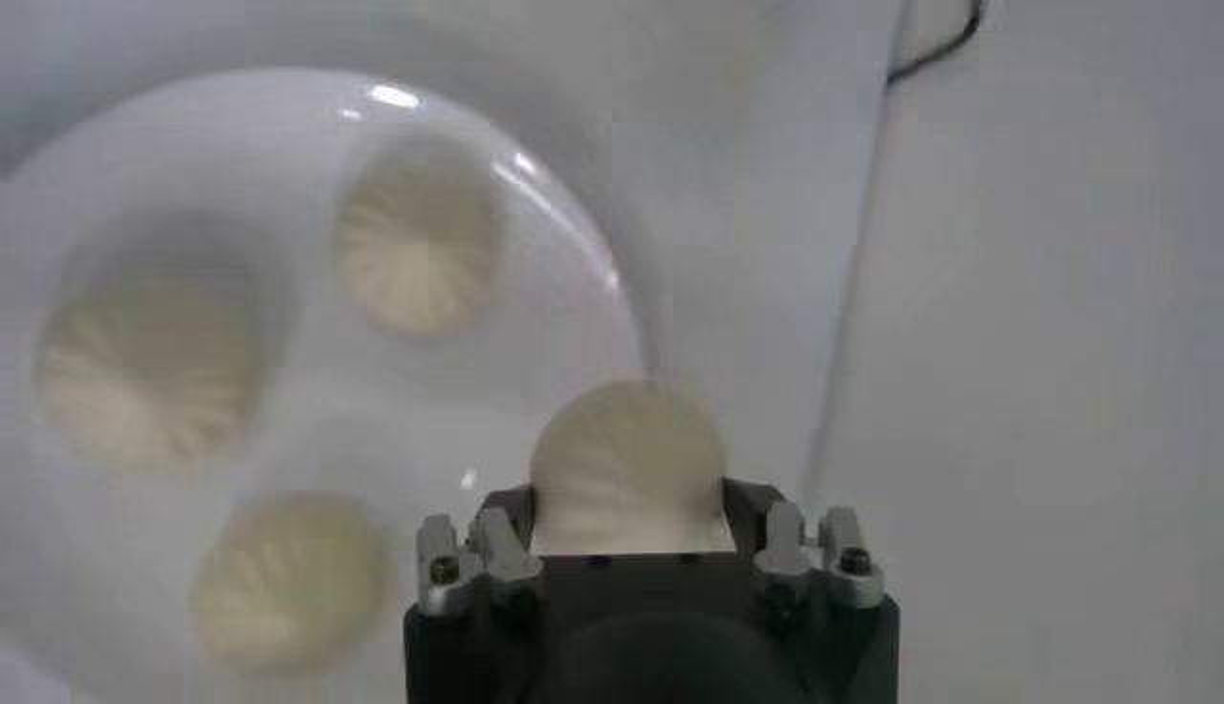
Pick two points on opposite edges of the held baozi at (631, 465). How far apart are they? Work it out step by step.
Real span ≈ 7.5 cm
Opposite edges: (530, 465), (723, 465)
Span in pixels = 723 - 530 = 193 px
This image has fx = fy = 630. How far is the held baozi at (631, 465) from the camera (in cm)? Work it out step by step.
Distance = focal length * real span / span in pixels = 630 * 7.5 / 193 = 24.5 cm
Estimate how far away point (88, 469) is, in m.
0.278
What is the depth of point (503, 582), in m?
0.148
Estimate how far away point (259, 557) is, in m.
0.279
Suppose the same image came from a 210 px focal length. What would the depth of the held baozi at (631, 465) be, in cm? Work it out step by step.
Distance = focal length * real span / span in pixels = 210 * 7.5 / 193 = 8.2 cm
